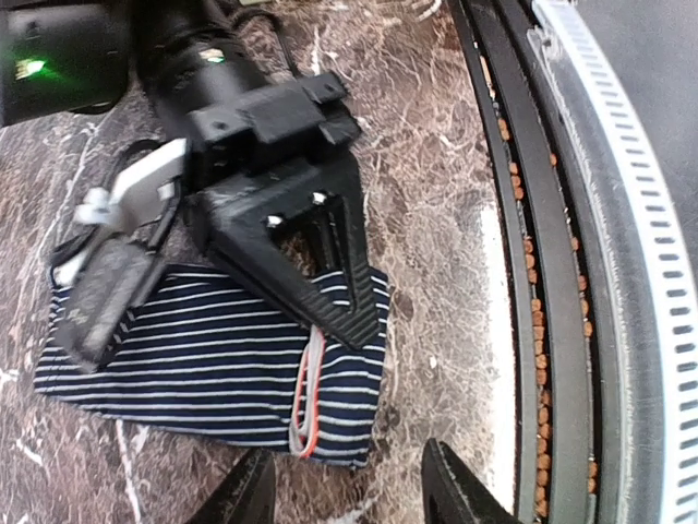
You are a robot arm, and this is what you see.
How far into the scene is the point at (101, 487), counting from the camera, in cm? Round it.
17 cm
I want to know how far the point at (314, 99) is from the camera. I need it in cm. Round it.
13 cm
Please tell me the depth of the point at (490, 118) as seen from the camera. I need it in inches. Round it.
9 in
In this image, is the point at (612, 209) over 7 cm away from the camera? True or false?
True
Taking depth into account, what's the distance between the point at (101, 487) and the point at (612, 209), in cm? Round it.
35 cm
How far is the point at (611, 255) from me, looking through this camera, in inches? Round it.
7 in
